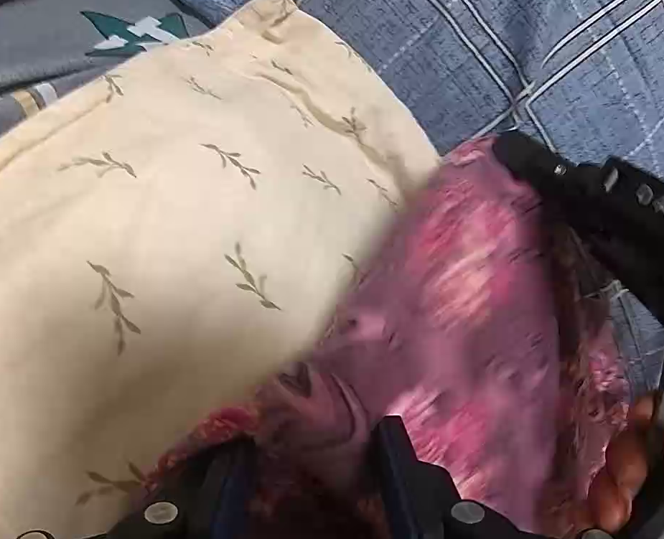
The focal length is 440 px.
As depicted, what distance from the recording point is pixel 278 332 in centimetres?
13.8

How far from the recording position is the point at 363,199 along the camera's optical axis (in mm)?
198

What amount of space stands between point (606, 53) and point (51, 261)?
0.899ft

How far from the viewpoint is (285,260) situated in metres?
0.152

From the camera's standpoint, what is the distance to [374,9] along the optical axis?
208 millimetres

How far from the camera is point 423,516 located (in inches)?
2.93

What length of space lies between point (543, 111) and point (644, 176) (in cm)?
9.4

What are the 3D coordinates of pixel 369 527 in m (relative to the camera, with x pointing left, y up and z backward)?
(-0.011, -0.069, -0.104)

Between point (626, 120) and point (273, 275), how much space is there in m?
0.221

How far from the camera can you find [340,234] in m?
0.178

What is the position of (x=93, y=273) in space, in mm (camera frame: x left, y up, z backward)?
(63, 0, -105)

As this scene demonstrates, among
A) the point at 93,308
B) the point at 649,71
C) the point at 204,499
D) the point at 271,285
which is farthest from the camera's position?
the point at 649,71

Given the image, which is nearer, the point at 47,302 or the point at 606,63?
the point at 47,302

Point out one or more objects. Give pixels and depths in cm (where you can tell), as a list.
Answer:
- cream pillow [85,247]: 10.7 cm
- pink cloth [451,305]

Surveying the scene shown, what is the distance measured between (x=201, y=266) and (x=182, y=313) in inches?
0.66

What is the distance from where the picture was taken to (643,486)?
0.412 ft

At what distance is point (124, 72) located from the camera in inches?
6.03

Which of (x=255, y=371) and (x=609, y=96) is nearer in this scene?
(x=255, y=371)
